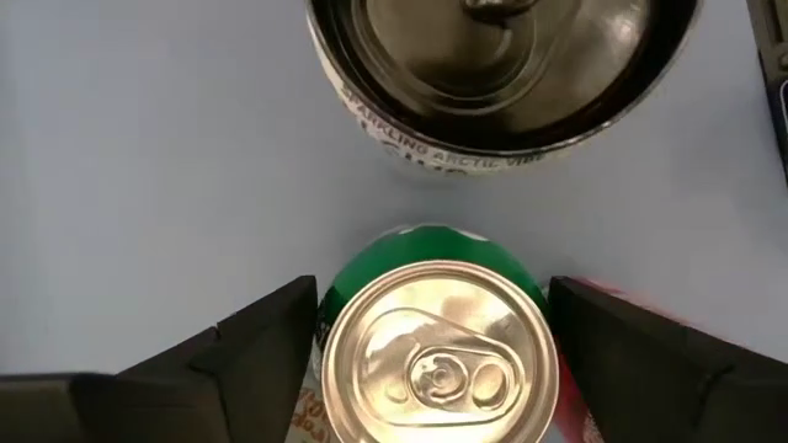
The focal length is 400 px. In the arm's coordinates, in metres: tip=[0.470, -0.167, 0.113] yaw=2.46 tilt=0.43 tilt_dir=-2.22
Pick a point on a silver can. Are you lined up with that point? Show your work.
Silver can: at (441, 358)
Going straight down, the gripper lands at: (434, 295)
Offset right in the picture ≈ 0.000 m
Offset up in the picture ≈ -0.011 m
Picture right, in the arm's axes = (cos(yaw), sin(yaw)) = (cos(2.46), sin(2.46)) = (-0.777, 0.630)
Picture up, in the arm's axes = (-sin(yaw), cos(yaw)) = (-0.630, -0.777)
Move = offset right × picture right + offset up × picture up = 0.000 × (-0.777, 0.630) + (-0.011) × (-0.630, -0.777) = (0.007, 0.009) m
Goal = tip + move = (0.470, -0.167) + (0.007, 0.009) = (0.477, -0.158) m
Length of the move = √(0.007² + 0.009²) = 0.011 m
Lined up (within 0.02 m)? 0.011 < 0.02, so yes
